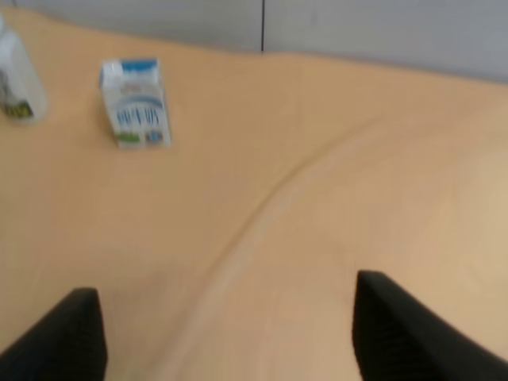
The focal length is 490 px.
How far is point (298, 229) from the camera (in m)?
0.528
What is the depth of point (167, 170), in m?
0.572
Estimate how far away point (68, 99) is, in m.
0.636
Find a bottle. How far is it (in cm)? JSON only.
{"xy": [14, 79], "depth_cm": 55.5}
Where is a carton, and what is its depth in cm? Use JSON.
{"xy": [136, 104], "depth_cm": 53.0}
